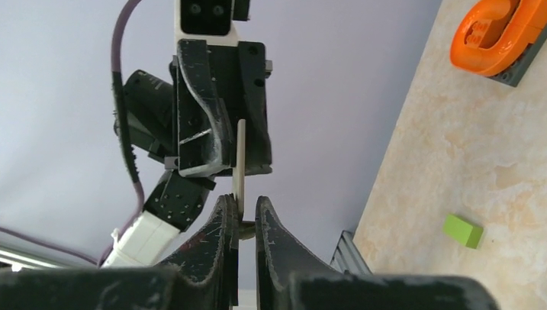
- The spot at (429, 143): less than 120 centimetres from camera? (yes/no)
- Yes.
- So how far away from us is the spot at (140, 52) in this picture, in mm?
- About 694 millimetres.
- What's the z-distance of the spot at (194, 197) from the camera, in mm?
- About 343 millimetres.
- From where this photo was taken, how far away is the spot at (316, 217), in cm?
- About 78.8 centimetres.
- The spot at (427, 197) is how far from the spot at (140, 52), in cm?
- About 61.9 centimetres.
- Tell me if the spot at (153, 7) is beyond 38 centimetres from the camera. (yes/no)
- Yes.
